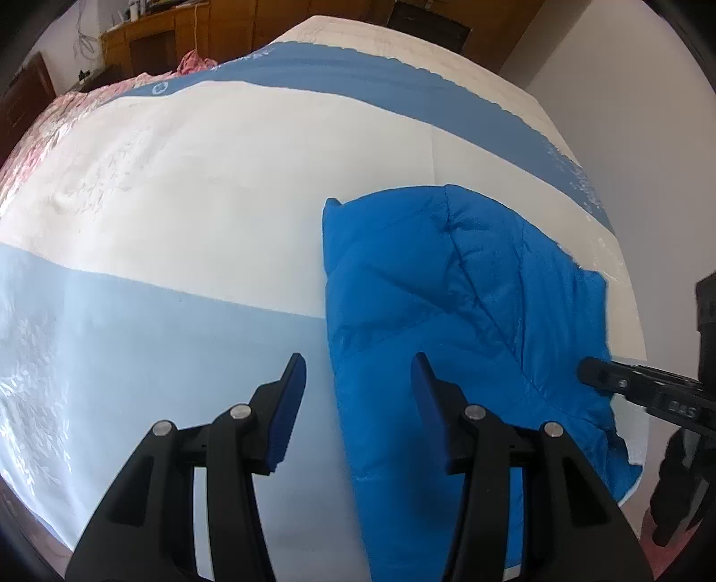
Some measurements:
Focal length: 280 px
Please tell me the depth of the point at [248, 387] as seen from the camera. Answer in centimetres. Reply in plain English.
It's 19.7 cm away.
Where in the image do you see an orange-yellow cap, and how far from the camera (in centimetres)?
No orange-yellow cap in view, so I can't say.
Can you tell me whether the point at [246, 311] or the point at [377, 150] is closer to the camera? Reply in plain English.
Looks like the point at [246, 311].
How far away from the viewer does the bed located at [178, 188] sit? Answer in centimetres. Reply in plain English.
Roughly 23.0 cm from the viewpoint.
